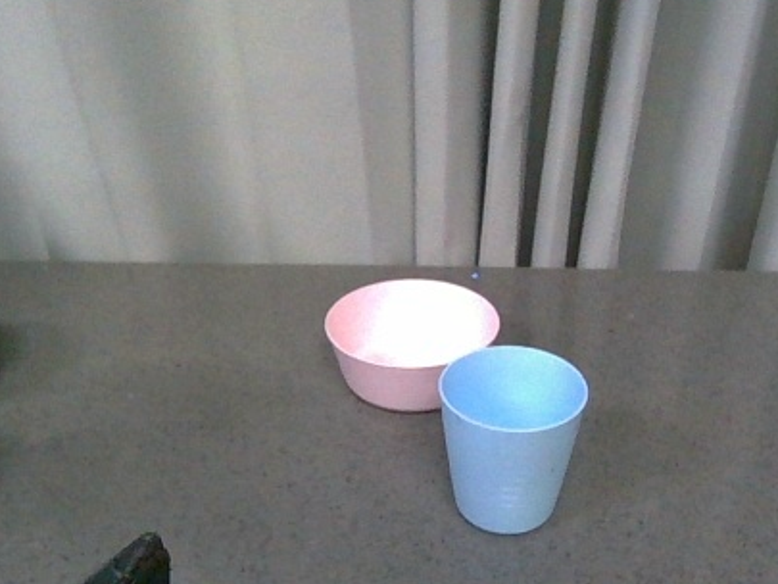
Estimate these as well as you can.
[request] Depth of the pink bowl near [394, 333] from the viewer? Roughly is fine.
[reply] 23 in.
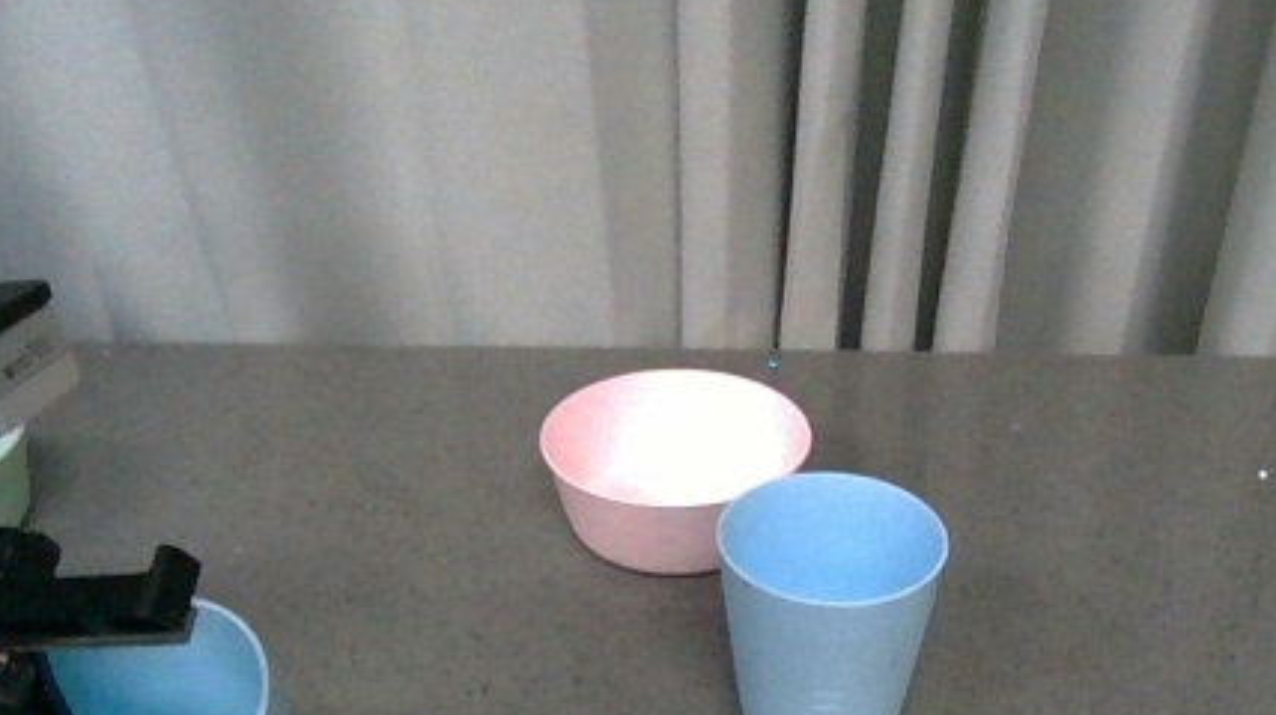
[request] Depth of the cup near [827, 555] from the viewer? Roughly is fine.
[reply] 17 in.
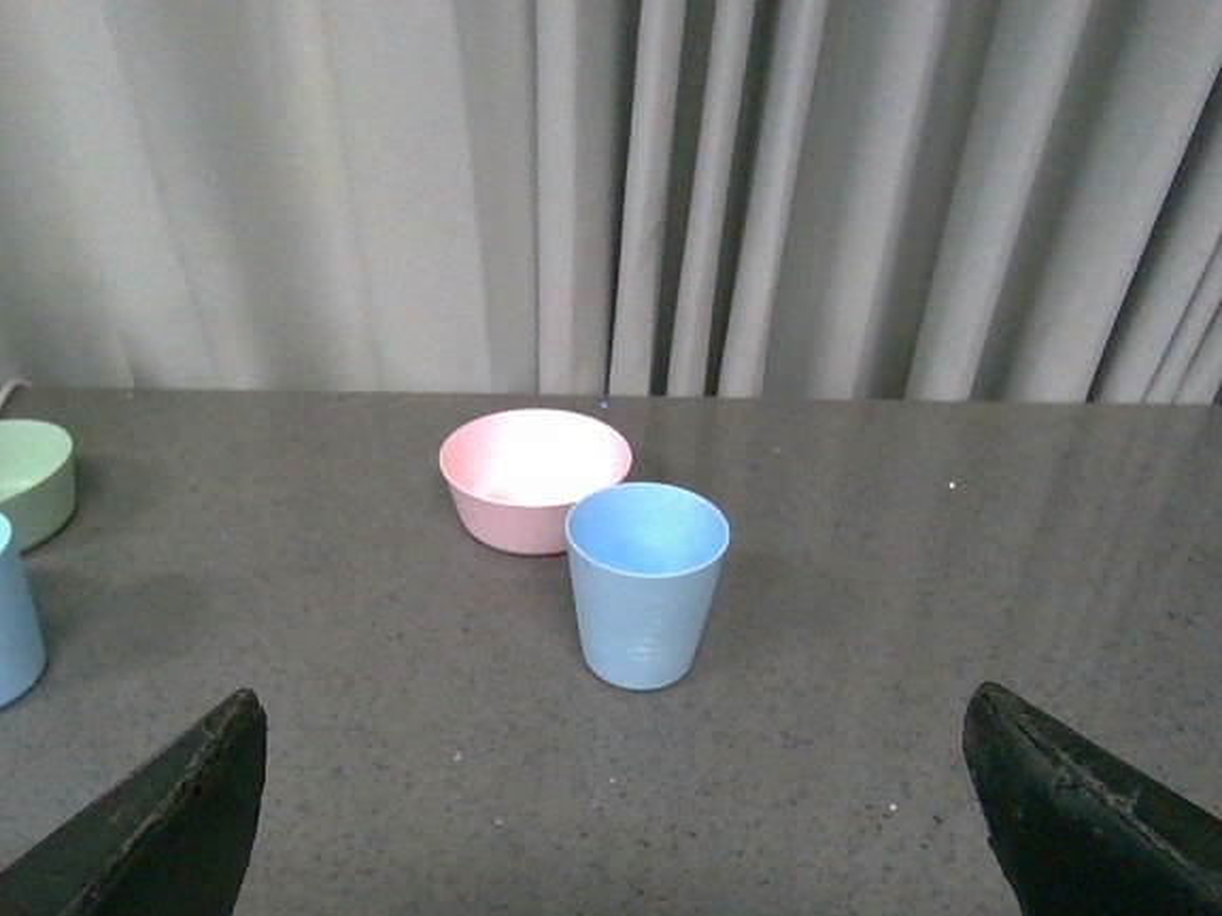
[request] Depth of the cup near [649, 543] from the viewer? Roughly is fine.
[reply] 17 in.
